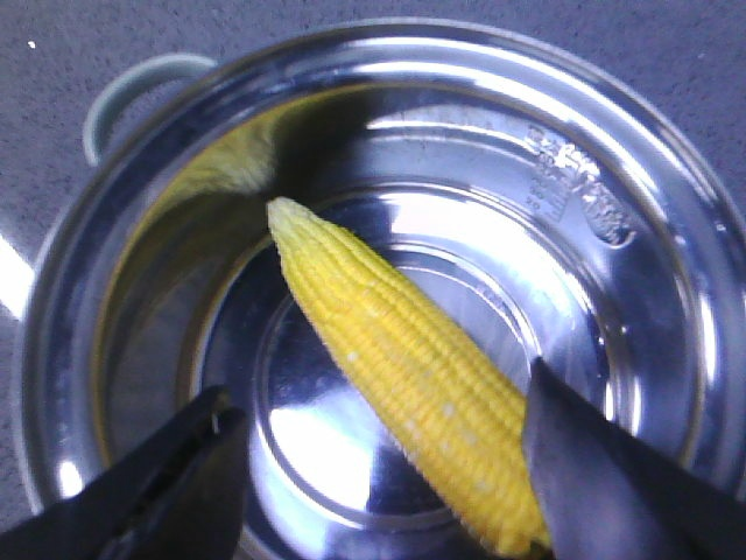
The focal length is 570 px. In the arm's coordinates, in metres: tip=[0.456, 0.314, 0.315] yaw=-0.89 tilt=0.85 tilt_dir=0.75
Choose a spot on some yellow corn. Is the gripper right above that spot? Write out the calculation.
Yellow corn: at (396, 349)
Spot straight below the gripper: (413, 503)
Error right in the picture: about -0.002 m
Error up in the picture: about 0.048 m
Picture right, in the arm's axes = (cos(yaw), sin(yaw)) = (cos(-0.89), sin(-0.89)) = (0.629, -0.777)
Picture up, in the arm's axes = (-sin(yaw), cos(yaw)) = (0.777, 0.629)
Move = error right * picture right + error up * picture up = -0.002 * (0.629, -0.777) + 0.048 * (0.777, 0.629) = (0.036, 0.032) m
Target = tip + move = (0.456, 0.314) + (0.036, 0.032) = (0.492, 0.346) m
Length of the move = sqrt(0.036^2 + 0.032^2) = 0.048 m
Lined up (within 0.02 m)? 0.048 >= 0.02, so no
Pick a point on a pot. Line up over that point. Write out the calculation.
Pot: at (653, 152)
Spot straight below the gripper: (413, 503)
Error right in the picture: about 0.089 m
Error up in the picture: about 0.098 m
Picture right, in the arm's axes = (cos(yaw), sin(yaw)) = (cos(-0.89), sin(-0.89)) = (0.629, -0.777)
Picture up, in the arm's axes = (-sin(yaw), cos(yaw)) = (0.777, 0.629)
Move = error right * picture right + error up * picture up = 0.089 * (0.629, -0.777) + 0.098 * (0.777, 0.629) = (0.132, -0.008) m
Target = tip + move = (0.456, 0.314) + (0.132, -0.008) = (0.588, 0.306) m
Length of the move = sqrt(0.132^2 + (-0.008)^2) = 0.132 m
Lined up before moving (within 0.02 m)? 0.132 >= 0.02, so no
